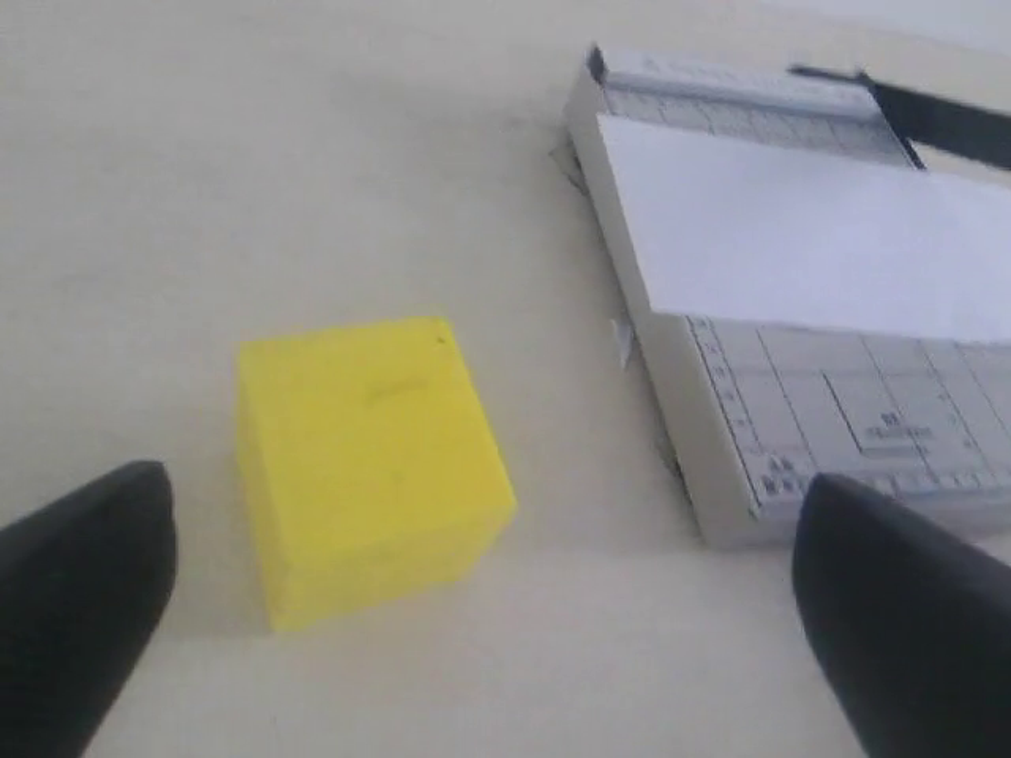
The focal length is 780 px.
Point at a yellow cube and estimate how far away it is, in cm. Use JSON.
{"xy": [372, 458], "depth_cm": 20.0}
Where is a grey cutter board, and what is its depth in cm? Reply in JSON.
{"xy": [839, 425], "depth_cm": 28.5}
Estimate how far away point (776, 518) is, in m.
0.260
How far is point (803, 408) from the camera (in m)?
0.285
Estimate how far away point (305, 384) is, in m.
0.207
